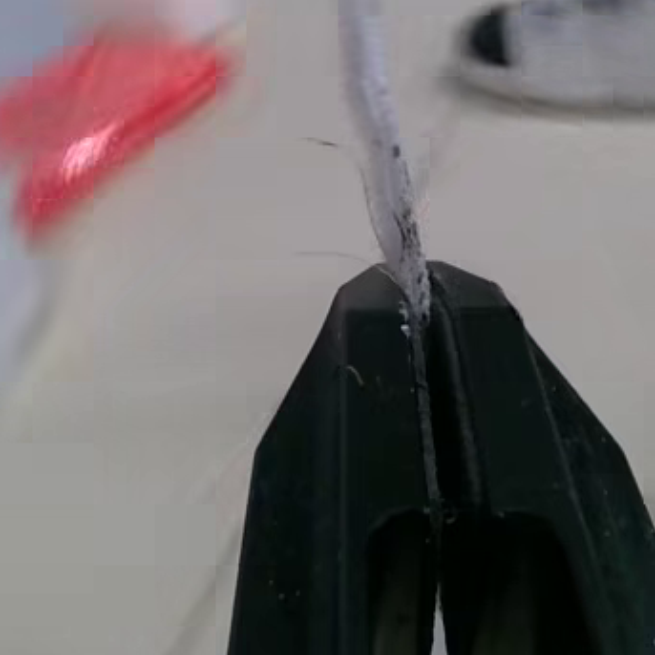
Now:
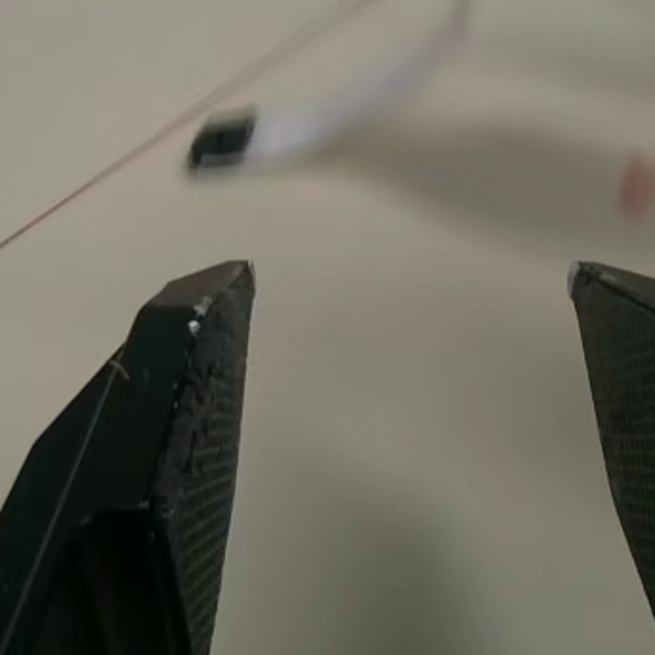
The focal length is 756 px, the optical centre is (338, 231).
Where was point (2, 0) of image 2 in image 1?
out of view
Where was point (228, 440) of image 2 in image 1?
on the gripper
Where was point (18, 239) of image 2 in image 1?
out of view
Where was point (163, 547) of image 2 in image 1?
on the gripper
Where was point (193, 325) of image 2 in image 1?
on the gripper
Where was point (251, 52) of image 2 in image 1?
[196, 561]
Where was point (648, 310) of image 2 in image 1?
on the gripper
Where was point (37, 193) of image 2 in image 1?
out of view
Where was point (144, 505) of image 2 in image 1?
on the gripper
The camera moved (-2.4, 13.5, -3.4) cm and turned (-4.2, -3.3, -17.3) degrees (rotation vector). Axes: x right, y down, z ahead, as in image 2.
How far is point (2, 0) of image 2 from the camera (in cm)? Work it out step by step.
Match in image 1: out of view, so can't triangulate
Depth by eye ≈ 35.5 cm
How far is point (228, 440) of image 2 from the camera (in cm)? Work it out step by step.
Match in image 1: it moves with the camera, so can't triangulate
Depth by eye ≈ 7.8 cm
